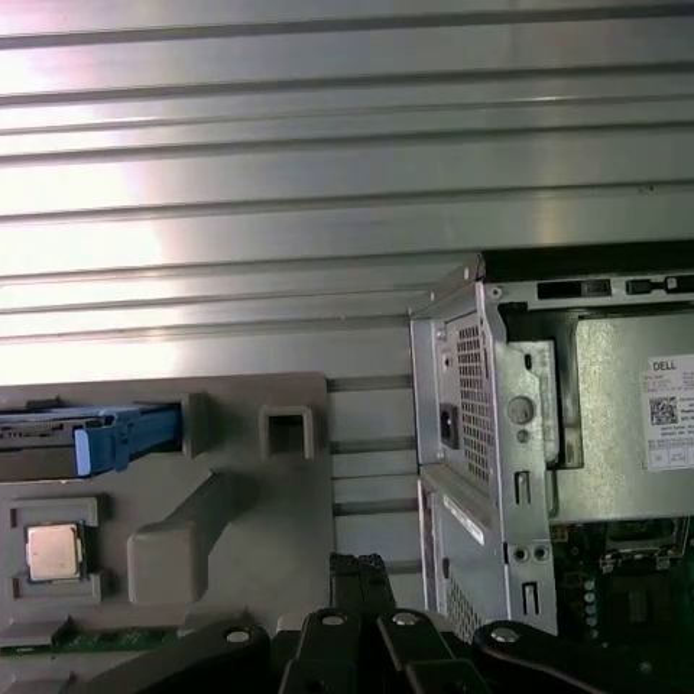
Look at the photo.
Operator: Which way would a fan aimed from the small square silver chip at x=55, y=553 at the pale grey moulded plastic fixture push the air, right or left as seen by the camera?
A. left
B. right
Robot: B. right
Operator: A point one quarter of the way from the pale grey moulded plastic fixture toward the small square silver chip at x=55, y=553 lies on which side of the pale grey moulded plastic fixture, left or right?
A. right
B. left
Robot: B. left
